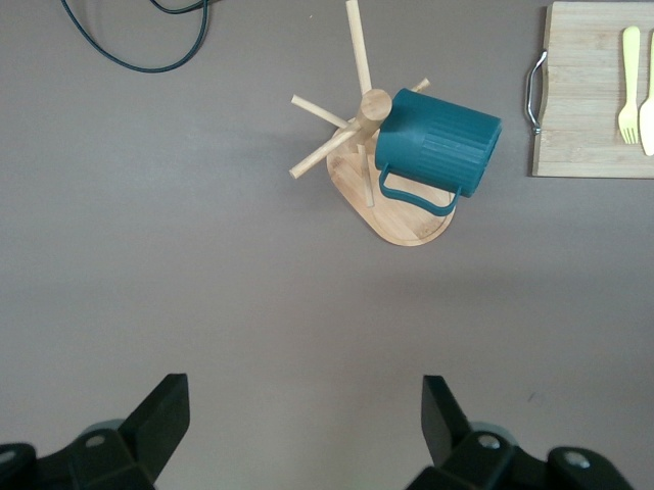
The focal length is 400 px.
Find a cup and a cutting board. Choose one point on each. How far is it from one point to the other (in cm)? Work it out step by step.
Cup: at (436, 143), depth ≈ 35.1 cm
Cutting board: at (579, 143), depth ≈ 57.4 cm
Difference across the image ≈ 27.7 cm
Depth difference = 57.4 - 35.1 = 22.3 cm
Distance = √(difference across the image² + depth difference²) = √(27.7² + 22.3²) = 35.6 cm
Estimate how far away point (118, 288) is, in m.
0.63
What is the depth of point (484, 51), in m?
0.57
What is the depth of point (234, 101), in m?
0.58
